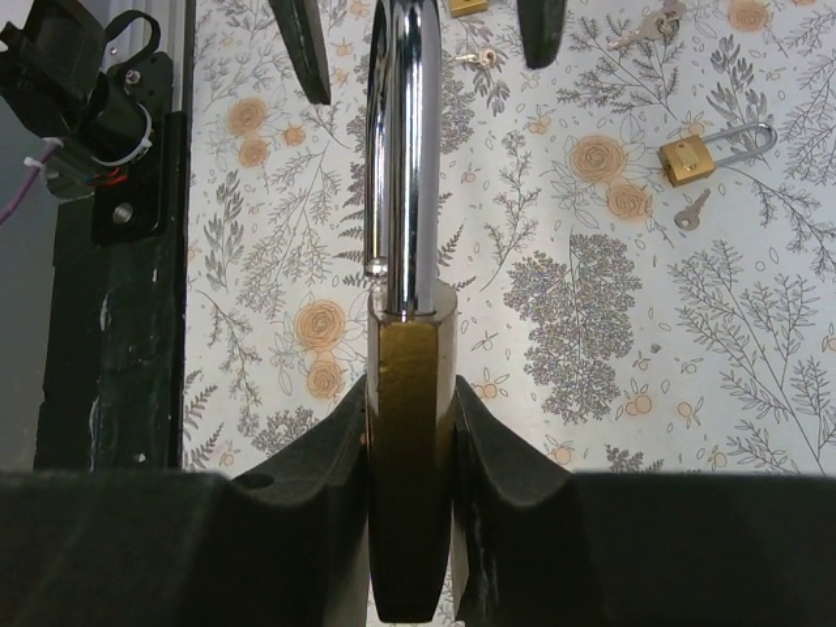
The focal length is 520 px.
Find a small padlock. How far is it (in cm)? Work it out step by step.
Location: (686, 160)
Edge pixels: (663, 168), (775, 130)
Span in the image = √((775 - 663)² + (168 - 130)²) = 118 px
True span ≈ 7.7 cm
Depth = focal length · true span / span in the image = 520 · 7.7 / 118 = 33.9 cm
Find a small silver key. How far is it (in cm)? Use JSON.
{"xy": [657, 26], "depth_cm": 39.2}
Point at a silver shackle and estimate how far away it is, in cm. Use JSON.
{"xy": [405, 64], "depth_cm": 7.8}
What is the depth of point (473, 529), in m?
0.087
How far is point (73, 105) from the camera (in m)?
0.380
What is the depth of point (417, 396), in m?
0.078
